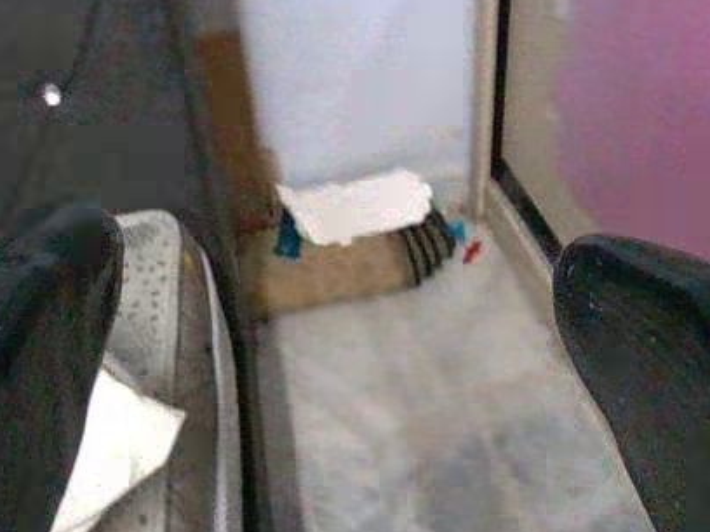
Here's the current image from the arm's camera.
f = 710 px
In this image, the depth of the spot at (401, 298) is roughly 1.17 m.
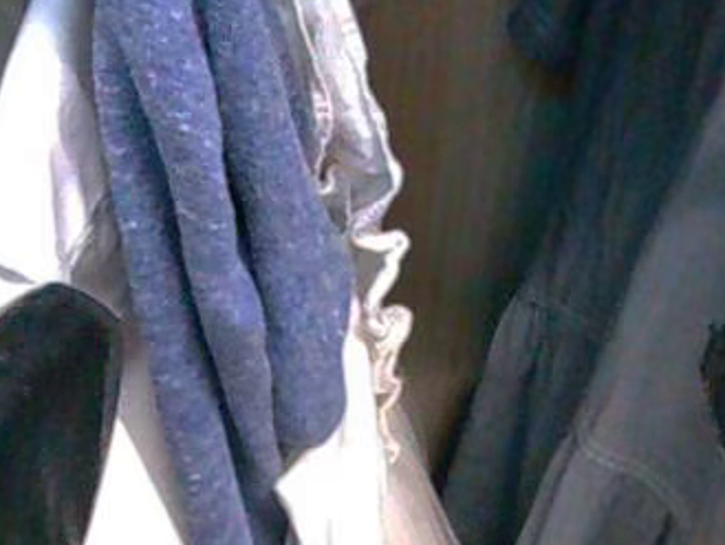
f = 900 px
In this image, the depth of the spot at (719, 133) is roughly 0.32 m.
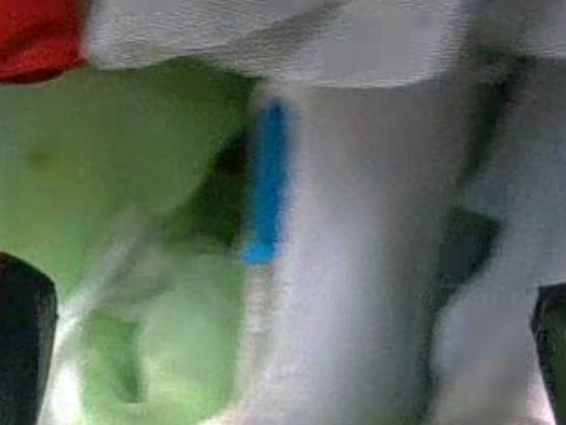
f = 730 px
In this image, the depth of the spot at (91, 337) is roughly 0.37 m.
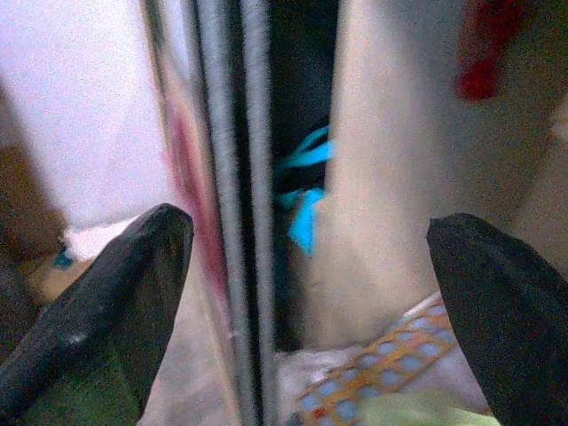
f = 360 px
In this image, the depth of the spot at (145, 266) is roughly 0.07 m.
